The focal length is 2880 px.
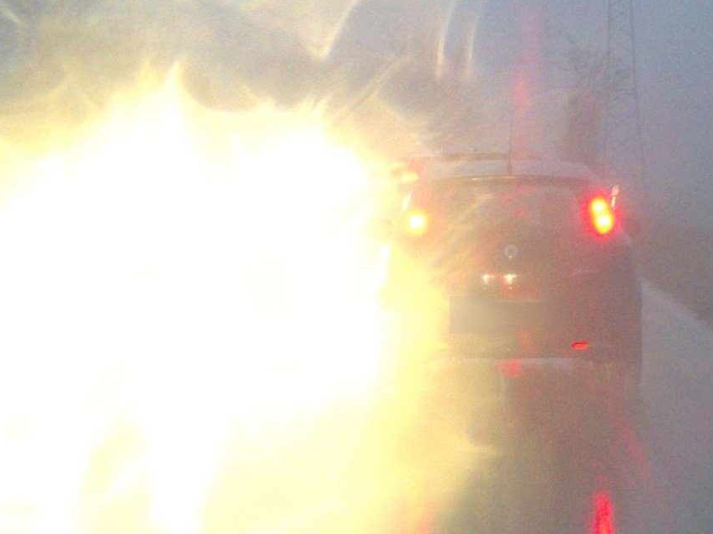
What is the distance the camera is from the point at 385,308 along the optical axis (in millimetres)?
17099

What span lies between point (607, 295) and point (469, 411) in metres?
1.07

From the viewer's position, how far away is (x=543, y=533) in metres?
17.1

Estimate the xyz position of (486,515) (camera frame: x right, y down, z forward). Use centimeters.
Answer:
(77, 147, 1720)

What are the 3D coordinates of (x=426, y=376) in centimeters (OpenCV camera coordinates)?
(41, 64, 1706)

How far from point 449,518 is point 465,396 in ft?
2.46

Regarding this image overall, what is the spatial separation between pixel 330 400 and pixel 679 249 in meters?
2.26

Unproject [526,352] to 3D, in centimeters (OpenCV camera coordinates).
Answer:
(101, 51, 1708)

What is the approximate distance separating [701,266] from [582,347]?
854 mm

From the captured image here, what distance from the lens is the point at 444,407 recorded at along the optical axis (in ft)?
56.2

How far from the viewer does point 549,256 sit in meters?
17.1

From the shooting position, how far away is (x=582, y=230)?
17063 millimetres

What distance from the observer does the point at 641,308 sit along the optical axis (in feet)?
55.9

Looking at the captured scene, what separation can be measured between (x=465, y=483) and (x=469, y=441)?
258mm

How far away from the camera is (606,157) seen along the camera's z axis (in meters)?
17.1

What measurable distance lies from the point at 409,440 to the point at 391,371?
0.42m

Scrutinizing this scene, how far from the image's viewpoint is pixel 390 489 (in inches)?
669

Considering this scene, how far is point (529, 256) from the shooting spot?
17.1 metres
